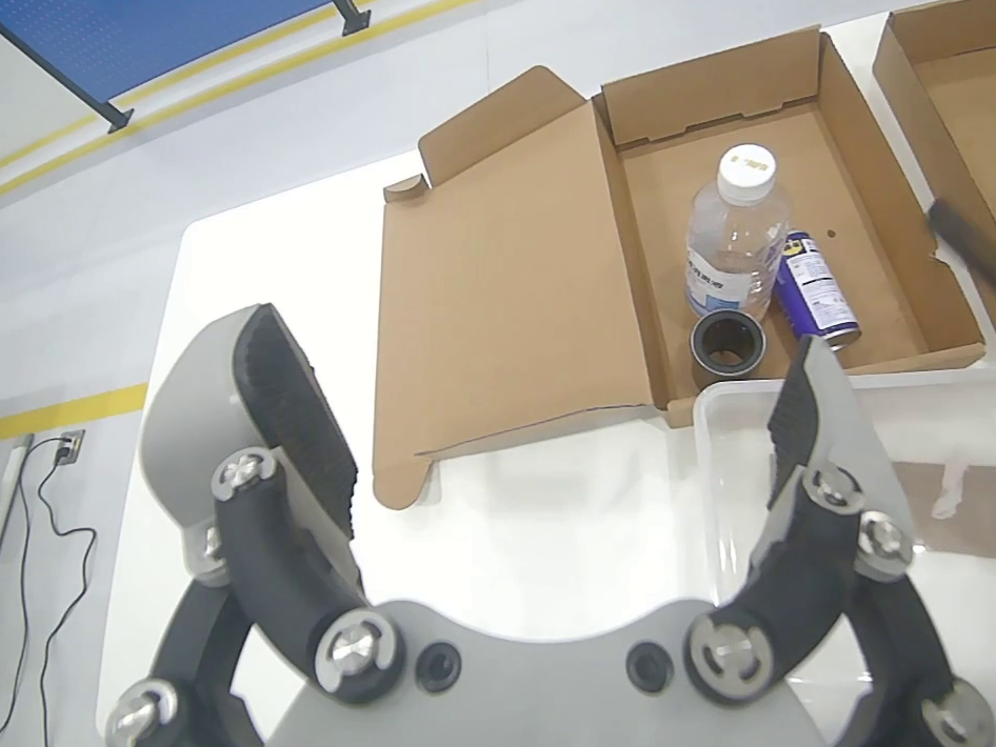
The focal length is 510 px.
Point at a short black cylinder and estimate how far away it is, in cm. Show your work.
Pixel: (729, 342)
Edge pixels: (696, 324), (759, 363)
Span in pixels = sqrt((759 - 696)^2 + (363 - 324)^2) = 74 px
Actual span: about 5.0 cm
Distance from the camera = focal length * actual span / span in pixels = 510 * 5.0 / 74 = 34.5 cm
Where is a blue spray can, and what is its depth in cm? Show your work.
Pixel: (818, 286)
Edge pixels: (782, 307), (835, 279)
Span in pixels = sqrt((835 - 782)^2 + (307 - 279)^2) = 60 px
Actual span: about 4.3 cm
Distance from the camera = focal length * actual span / span in pixels = 510 * 4.3 / 60 = 36.5 cm
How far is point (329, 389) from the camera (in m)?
0.513
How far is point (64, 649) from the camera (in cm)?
132.8
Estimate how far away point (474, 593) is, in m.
0.397
